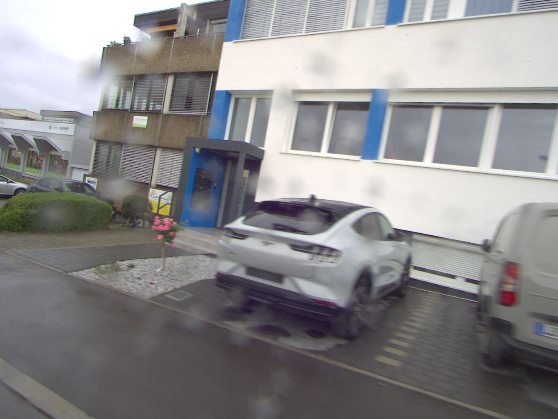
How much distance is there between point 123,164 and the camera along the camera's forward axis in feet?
55.9

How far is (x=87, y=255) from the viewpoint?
23.9ft

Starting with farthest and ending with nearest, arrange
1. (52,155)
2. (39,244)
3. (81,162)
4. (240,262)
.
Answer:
(52,155), (81,162), (39,244), (240,262)

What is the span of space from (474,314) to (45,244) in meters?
8.97

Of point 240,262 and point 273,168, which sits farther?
point 273,168

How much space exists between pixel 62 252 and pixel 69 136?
22.3m

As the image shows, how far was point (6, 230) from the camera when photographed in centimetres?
871

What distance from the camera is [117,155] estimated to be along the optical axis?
57.2 ft

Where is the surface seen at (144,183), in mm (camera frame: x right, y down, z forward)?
(-6312, -1172, 16174)

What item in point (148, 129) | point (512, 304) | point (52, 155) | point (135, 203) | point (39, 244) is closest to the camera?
point (512, 304)

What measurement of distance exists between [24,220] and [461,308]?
35.8 ft

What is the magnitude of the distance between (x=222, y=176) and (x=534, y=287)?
9420 mm

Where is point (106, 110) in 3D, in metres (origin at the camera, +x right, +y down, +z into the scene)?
(-8.97, -4.96, 18.08)

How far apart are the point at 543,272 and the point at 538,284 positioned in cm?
12

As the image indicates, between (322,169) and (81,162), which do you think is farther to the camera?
(81,162)

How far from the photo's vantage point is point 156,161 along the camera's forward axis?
51.8ft

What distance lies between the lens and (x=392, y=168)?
8.24m

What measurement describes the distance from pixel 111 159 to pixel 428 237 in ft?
51.6

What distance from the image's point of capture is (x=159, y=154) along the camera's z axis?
621 inches

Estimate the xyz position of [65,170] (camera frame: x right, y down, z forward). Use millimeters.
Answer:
(-16461, -2845, 26675)

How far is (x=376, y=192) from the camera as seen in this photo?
8392 millimetres

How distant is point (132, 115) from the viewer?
16.7m

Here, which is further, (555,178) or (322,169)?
(322,169)
